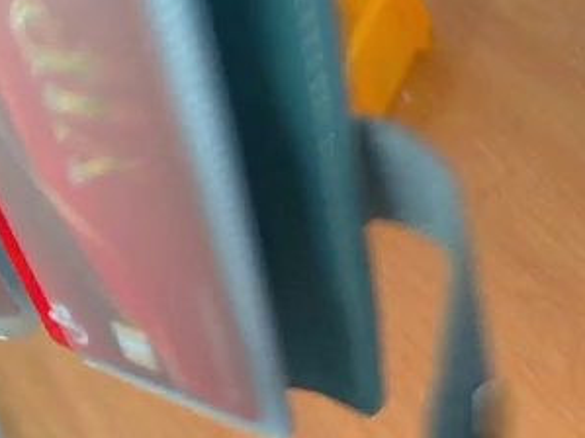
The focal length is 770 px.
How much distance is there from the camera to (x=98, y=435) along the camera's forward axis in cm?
54.1

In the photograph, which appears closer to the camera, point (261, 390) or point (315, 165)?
point (315, 165)

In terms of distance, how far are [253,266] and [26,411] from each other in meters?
0.520

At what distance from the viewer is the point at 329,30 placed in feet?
0.305

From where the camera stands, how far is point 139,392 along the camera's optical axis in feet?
1.790

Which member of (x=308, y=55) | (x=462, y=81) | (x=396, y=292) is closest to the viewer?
(x=308, y=55)

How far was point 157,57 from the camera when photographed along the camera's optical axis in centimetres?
9.8

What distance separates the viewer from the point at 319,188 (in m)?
0.103

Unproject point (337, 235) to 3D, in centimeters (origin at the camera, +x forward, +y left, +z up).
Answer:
(10.6, -0.6, -0.2)

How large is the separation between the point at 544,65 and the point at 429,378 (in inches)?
9.44

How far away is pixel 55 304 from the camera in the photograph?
152mm

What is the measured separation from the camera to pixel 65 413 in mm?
563

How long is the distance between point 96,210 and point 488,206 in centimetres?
40.9

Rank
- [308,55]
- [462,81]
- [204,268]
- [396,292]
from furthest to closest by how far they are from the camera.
[462,81] → [396,292] → [204,268] → [308,55]

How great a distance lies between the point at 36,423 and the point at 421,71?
1.266 ft

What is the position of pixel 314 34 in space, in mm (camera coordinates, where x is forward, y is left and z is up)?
(92, -3, 22)

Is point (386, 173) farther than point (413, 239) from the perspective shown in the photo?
No

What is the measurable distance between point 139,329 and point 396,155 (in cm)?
6.4

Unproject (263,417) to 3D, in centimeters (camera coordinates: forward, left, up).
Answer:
(13.4, 0.5, -3.5)

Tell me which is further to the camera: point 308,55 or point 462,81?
point 462,81

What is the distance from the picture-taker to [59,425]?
1.840 ft

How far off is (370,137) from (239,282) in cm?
3.1

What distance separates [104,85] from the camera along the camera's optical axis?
105 mm
